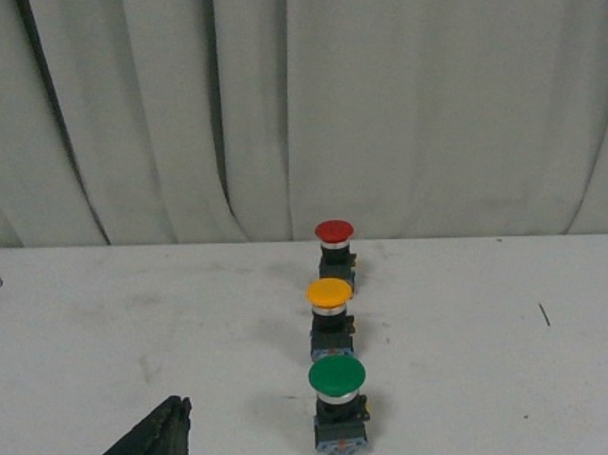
From the tips of the fingers, how far is it to the yellow button located at [333, 316]? (in m) Number only.
Answer: 0.374
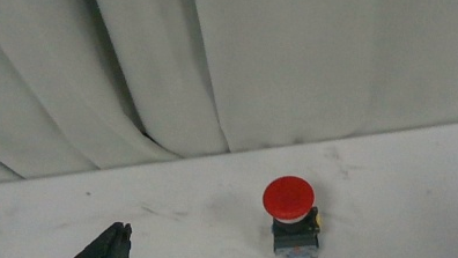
From the tips of the fingers, how far is it to the red-capped button? (in m) Number only.
Answer: 0.235
